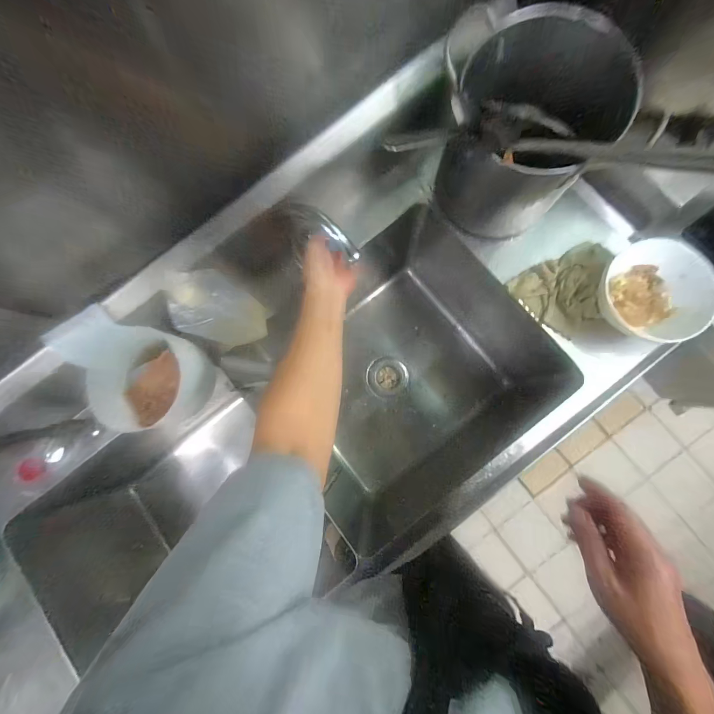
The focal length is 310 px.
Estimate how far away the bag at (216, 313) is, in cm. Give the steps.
Edges: (164, 288), (267, 325)
Actual size ~ 17.8 cm
Size in the image = sqrt((267 - 164)**2 + (325 - 288)**2) = 109 px
Distance from the camera = focal length * actual size / size in the image = 310 * 17.8 / 109 = 50.6 cm
